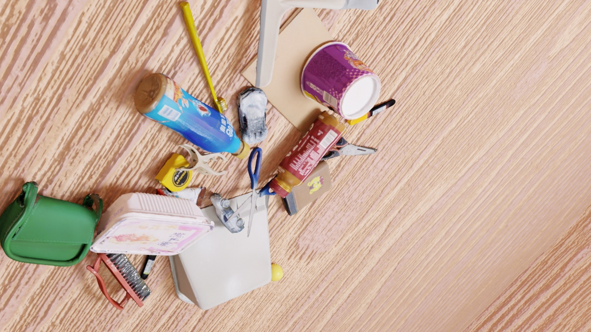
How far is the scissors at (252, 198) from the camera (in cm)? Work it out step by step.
Opposite edges: (258, 147), (234, 219)
Physical size parallel to the image plane ≈ 14.2 cm
Size in the image = √((258 - 234)² + (219 - 147)²) = 76 px
Focal length ≈ 480 px
Depth = focal length · physical size / size in the image = 480 · 14.2 / 76 = 89.7 cm
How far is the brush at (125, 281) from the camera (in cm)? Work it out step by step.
Opposite edges: (101, 253), (139, 306)
Physical size parallel to the image plane ≈ 11.5 cm
Size in the image = √((139 - 101)² + (306 - 253)²) = 65 px
Depth = focal length · physical size / size in the image = 480 · 11.5 / 65 = 84.9 cm
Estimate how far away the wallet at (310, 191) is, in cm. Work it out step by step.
Opposite edges: (286, 211), (330, 170)
Physical size parallel to the image plane ≈ 12.3 cm
Size in the image = √((330 - 286)² + (211 - 170)²) = 60 px
Depth = focal length · physical size / size in the image = 480 · 12.3 / 60 = 98.4 cm
